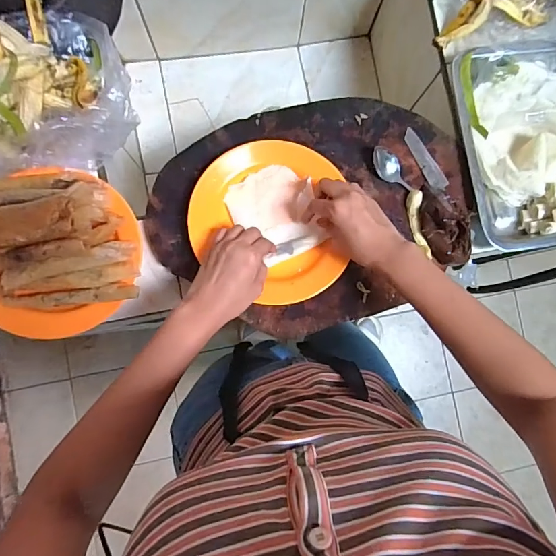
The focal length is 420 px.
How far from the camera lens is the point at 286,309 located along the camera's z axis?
0.556 meters

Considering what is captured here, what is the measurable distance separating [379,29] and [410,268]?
0.635 metres

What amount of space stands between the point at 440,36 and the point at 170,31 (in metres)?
0.489

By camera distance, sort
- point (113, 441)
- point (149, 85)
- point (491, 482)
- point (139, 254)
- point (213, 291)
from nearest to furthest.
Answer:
1. point (491, 482)
2. point (113, 441)
3. point (213, 291)
4. point (139, 254)
5. point (149, 85)

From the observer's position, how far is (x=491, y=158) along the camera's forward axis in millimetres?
585

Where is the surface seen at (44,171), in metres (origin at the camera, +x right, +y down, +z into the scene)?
(-0.288, -0.133, 0.545)

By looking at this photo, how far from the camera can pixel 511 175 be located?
0.556 metres

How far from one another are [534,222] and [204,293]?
48.5 cm

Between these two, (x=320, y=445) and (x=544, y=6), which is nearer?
(x=320, y=445)

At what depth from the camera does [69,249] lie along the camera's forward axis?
50.8cm

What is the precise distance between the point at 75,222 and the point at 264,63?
597 mm

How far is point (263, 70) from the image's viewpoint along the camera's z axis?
35.36 inches

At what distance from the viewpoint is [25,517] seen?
320mm

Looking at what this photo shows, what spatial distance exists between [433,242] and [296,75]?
54.1 centimetres

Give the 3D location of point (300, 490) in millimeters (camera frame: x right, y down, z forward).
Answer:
(14, 118, 229)

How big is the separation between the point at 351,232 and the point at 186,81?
61.8 cm

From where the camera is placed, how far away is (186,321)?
0.449 metres

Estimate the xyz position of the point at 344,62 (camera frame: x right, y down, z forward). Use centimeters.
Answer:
(15.0, -47.1, 90.2)

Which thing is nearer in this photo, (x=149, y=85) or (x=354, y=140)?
(x=354, y=140)

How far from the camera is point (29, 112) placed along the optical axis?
21.20 inches

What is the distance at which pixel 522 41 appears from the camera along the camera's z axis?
0.613 meters

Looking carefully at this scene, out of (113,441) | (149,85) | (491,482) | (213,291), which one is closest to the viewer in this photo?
(491,482)

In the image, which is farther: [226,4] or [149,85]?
[149,85]
